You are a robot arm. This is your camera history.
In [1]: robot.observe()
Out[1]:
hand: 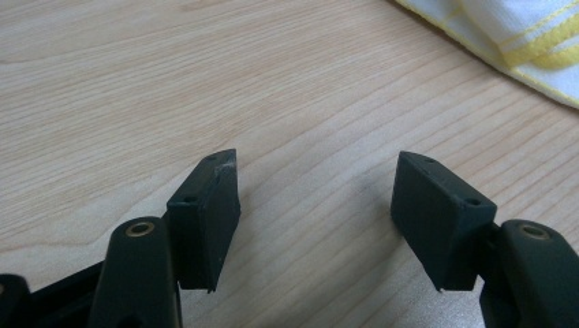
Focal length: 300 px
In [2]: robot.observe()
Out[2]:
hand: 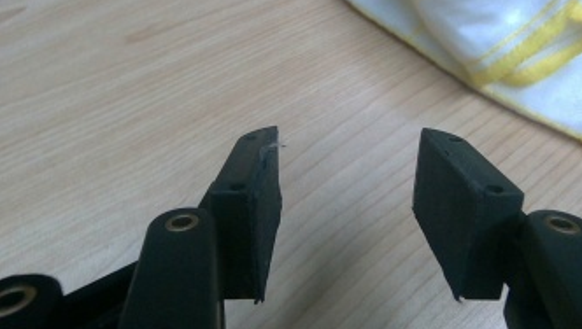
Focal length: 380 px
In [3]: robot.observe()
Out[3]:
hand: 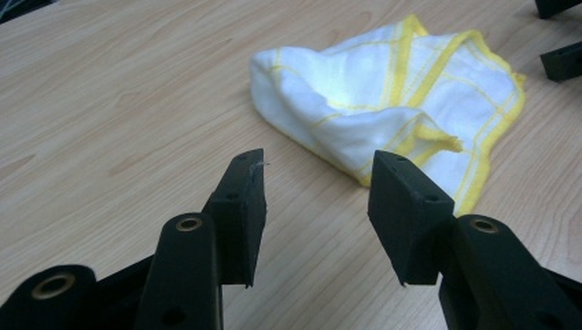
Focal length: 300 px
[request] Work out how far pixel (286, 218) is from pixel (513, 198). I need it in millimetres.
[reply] About 134 millimetres, straight-line.
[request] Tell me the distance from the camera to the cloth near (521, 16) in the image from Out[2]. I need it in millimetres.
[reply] Around 134 millimetres.
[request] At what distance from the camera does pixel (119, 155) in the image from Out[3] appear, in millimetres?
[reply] Close to 203 millimetres.
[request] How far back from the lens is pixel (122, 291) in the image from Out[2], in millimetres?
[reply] It's 70 millimetres away.
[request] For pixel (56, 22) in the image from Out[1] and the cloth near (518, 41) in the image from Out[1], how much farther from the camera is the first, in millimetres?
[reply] 36 millimetres, approximately.
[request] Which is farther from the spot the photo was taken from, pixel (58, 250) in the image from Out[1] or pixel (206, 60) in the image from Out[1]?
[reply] Pixel (206, 60) in the image from Out[1], it's more distant.
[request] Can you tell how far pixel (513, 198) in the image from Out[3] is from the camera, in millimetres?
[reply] 173 millimetres or so.
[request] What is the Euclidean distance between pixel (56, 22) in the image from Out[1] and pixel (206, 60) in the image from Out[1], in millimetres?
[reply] Somewhere around 88 millimetres.
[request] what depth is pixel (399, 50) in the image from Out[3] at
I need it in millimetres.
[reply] It's 187 millimetres away.
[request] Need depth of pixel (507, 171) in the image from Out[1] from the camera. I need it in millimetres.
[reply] Close to 113 millimetres.
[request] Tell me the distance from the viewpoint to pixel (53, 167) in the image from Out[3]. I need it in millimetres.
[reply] Depth: 201 millimetres.
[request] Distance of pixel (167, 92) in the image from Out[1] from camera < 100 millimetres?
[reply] no
